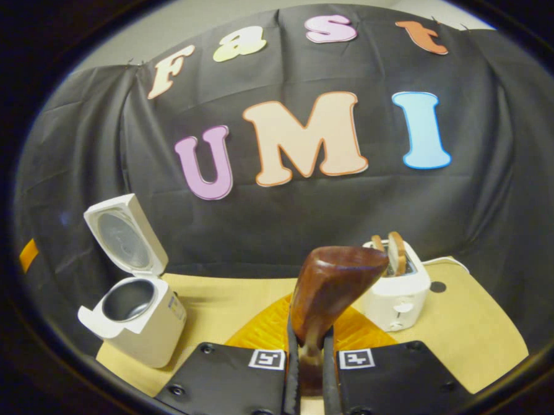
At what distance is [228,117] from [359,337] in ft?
2.47

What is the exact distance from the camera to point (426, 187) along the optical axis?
1.672 ft

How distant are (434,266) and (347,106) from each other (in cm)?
66.8

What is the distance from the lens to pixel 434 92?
0.41 m

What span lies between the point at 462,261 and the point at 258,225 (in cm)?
80.9

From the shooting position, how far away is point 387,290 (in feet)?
0.94

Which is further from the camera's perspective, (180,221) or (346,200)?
(180,221)

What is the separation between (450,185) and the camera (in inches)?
18.33

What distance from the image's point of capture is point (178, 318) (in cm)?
39.9

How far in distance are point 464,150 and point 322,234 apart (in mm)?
628

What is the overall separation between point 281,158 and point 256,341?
0.62 metres

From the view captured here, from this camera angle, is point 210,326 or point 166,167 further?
point 166,167

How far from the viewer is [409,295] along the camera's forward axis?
0.876 ft

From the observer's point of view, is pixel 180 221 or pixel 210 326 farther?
pixel 180 221

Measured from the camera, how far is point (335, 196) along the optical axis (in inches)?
24.91

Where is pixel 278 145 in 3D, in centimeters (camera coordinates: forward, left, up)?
(63.4, -0.1, 23.3)

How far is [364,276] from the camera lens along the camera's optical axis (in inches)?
2.42

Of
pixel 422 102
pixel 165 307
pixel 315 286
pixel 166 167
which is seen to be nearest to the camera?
pixel 315 286

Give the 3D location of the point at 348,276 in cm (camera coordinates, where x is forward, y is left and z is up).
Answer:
(6.2, -2.4, -2.7)

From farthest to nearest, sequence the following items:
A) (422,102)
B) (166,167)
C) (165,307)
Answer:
(166,167) > (422,102) > (165,307)

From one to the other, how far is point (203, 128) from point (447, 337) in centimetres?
104.3

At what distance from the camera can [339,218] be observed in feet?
2.13

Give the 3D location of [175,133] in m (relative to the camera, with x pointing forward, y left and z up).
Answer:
(0.703, 0.439, 0.346)
